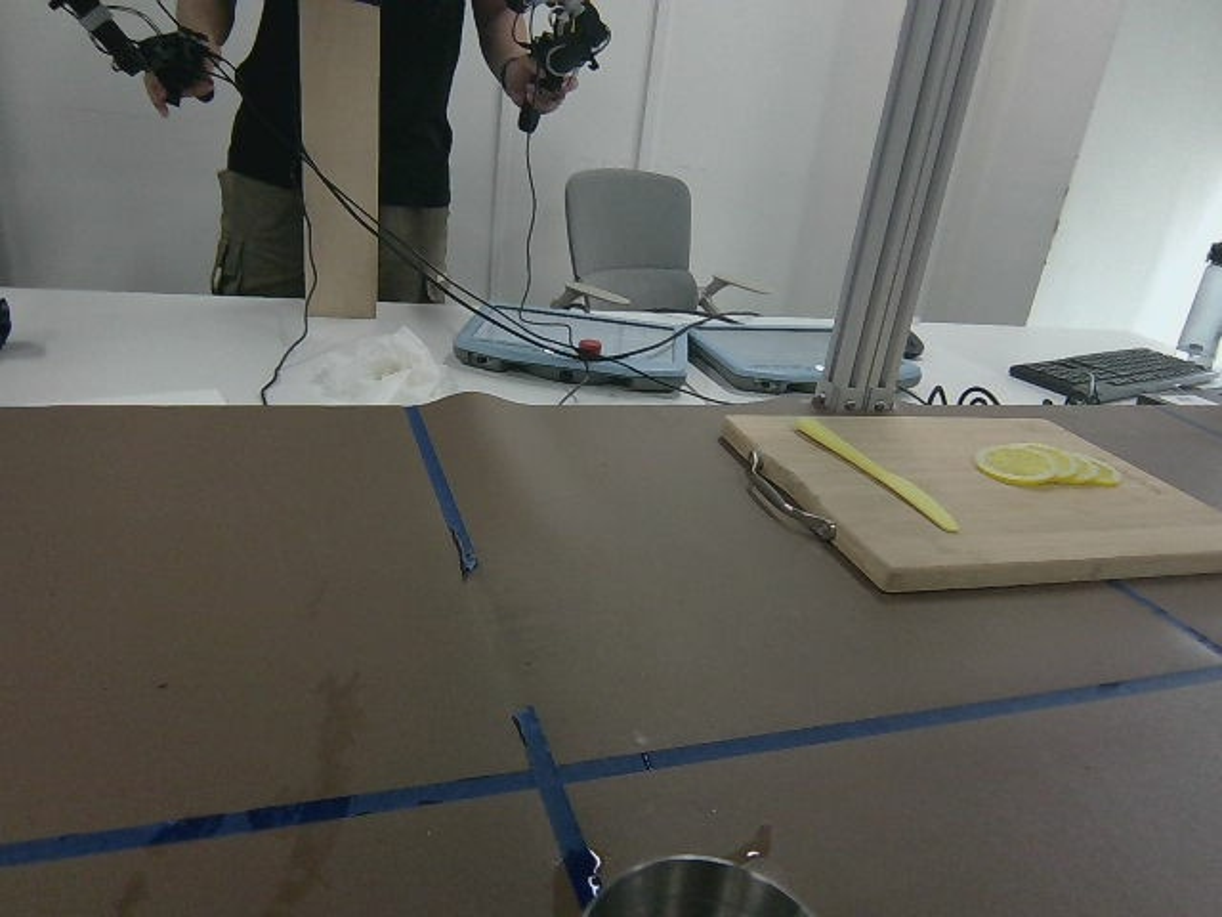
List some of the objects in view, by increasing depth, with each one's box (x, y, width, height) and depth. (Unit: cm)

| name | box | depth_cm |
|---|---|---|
| wooden cutting board | [722, 416, 500, 176] | 61.4 |
| lemon slice | [974, 443, 84, 44] | 67.1 |
| yellow knife | [796, 418, 164, 115] | 68.6 |
| clear plastic bag | [311, 327, 132, 78] | 99.8 |
| wooden plank | [300, 0, 80, 317] | 110.1 |
| blue plastic case | [453, 306, 234, 86] | 113.5 |
| blue plastic case | [689, 325, 231, 69] | 120.5 |
| black keyboard | [1010, 348, 206, 55] | 142.5 |
| gray office chair | [552, 168, 216, 145] | 229.5 |

